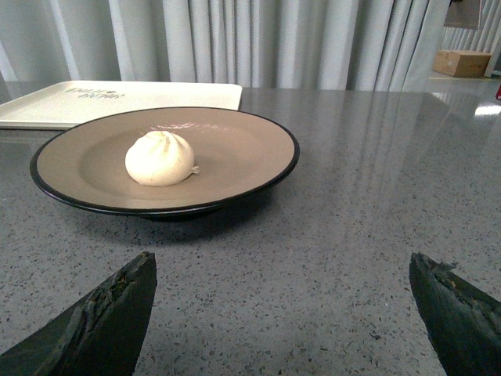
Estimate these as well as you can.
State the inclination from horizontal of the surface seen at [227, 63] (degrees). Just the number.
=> 80
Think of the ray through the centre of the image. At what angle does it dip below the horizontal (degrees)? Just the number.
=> 29
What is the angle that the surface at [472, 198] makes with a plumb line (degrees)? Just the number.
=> 90
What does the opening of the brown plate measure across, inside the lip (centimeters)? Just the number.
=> 19.9
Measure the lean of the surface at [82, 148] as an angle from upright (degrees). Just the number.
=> 57
